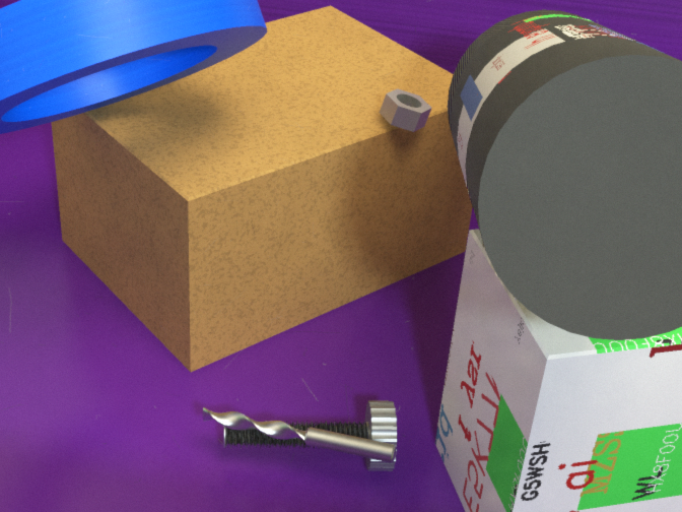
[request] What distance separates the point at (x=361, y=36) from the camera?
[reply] 498mm
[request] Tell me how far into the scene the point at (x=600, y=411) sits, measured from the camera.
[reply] 322mm
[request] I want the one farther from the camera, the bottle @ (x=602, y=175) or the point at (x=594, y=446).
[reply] The point at (x=594, y=446)
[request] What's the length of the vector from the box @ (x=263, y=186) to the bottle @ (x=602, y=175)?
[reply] 189mm
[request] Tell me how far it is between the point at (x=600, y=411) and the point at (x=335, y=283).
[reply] 158mm
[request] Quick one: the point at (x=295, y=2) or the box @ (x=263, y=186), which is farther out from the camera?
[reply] The point at (x=295, y=2)
